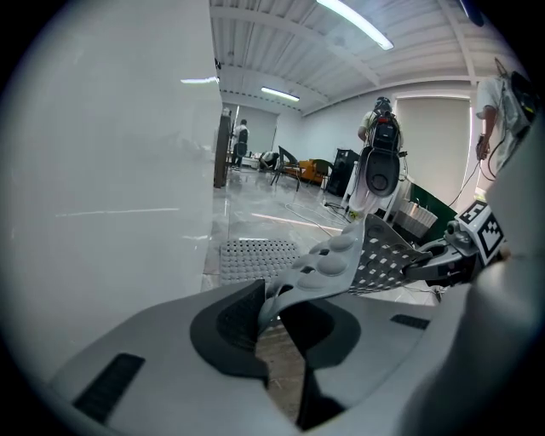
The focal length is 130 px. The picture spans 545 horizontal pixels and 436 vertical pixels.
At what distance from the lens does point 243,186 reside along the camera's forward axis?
1.57 m

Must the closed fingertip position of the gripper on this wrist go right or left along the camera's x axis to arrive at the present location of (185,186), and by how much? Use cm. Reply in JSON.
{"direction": "left", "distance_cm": 17.6}

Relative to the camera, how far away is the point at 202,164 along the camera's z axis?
0.32 meters

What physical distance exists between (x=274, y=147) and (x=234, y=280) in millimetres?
4768

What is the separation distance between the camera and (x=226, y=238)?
22.41 inches

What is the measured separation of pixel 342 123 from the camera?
2.60 meters

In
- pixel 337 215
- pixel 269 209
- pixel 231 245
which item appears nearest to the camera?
pixel 231 245

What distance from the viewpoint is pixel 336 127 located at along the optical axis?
2780 mm

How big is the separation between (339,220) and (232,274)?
103.2 centimetres

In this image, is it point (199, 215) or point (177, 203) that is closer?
point (177, 203)

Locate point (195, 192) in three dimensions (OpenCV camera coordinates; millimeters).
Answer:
(-192, -68, 288)

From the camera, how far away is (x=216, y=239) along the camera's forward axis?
55.0cm

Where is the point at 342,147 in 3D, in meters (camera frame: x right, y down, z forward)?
(1.710, -1.762, 2.709)

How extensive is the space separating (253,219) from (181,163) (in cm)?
63.3

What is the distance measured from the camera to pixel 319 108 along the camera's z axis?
124.00 inches

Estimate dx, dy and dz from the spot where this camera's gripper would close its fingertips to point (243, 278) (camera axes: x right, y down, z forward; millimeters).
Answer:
(-103, 142, 285)

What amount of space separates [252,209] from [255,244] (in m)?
0.42

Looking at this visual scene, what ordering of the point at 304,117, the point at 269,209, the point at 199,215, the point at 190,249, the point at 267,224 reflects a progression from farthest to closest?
the point at 304,117 > the point at 269,209 > the point at 267,224 > the point at 199,215 > the point at 190,249

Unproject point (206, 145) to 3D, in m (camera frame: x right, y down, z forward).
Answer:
(-0.191, -0.213, 0.317)

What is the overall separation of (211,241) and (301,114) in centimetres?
526.9

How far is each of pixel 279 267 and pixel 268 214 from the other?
1.665 ft

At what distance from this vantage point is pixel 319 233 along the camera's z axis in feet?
2.63

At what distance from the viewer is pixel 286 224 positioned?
83.0cm

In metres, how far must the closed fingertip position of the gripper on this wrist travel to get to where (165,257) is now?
0.16

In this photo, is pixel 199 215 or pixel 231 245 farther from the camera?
pixel 231 245

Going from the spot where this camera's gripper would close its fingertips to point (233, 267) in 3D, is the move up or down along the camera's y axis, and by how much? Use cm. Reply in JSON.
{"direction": "down", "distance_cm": 11.9}

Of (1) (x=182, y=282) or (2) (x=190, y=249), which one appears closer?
(1) (x=182, y=282)
